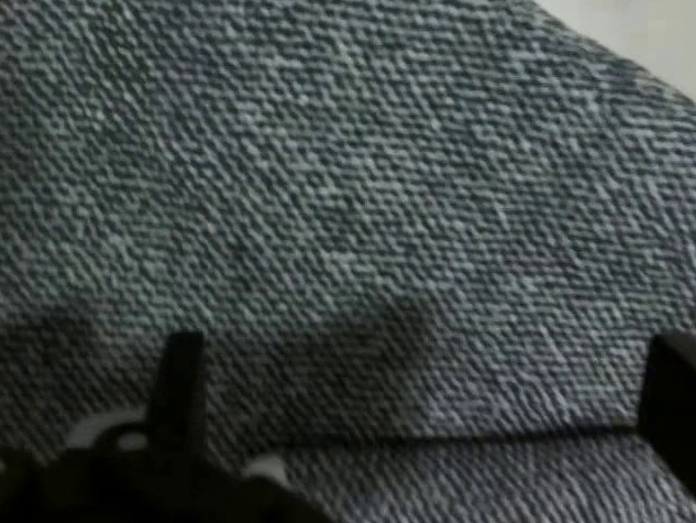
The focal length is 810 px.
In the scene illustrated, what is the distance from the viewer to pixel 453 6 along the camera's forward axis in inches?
8.23

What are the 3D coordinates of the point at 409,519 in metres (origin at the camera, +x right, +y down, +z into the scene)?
(0.016, 0.070, 0.220)

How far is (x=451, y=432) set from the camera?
0.228 meters

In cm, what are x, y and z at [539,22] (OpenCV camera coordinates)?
(5.0, -6.2, 21.7)

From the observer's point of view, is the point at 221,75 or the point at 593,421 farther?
the point at 593,421

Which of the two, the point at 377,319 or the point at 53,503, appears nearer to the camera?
the point at 53,503

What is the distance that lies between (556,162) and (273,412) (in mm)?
101

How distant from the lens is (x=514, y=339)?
229 millimetres

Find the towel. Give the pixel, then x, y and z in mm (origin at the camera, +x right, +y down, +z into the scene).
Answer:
(289,145), at (-15, -29, 201)

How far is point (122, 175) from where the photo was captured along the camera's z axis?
19.2cm

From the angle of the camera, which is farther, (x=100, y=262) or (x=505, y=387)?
(x=505, y=387)

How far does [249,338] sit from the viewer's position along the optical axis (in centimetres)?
20.8

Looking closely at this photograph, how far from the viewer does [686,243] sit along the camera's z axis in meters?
0.234

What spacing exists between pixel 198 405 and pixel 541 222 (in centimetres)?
12.6

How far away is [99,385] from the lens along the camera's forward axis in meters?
0.197

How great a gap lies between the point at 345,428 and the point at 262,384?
27 millimetres

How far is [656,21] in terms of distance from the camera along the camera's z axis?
234mm

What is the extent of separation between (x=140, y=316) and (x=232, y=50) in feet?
0.227
